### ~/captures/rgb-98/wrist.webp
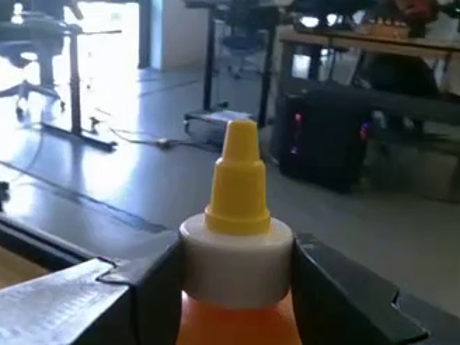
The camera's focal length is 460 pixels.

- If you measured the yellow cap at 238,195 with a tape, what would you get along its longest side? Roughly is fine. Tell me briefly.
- 25 mm end to end.
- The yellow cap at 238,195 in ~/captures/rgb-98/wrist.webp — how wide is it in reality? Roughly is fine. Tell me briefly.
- Just about 11 mm.
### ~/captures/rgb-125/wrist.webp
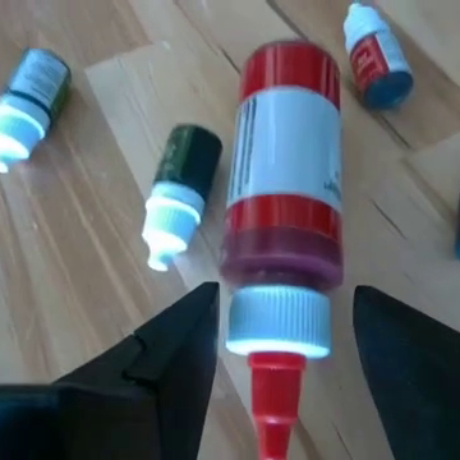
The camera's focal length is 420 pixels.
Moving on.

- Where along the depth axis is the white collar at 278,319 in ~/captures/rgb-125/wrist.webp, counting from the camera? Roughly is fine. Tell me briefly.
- Close to 91 mm.
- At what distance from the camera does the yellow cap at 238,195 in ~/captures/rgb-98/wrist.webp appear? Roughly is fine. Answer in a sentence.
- The depth is 98 mm.
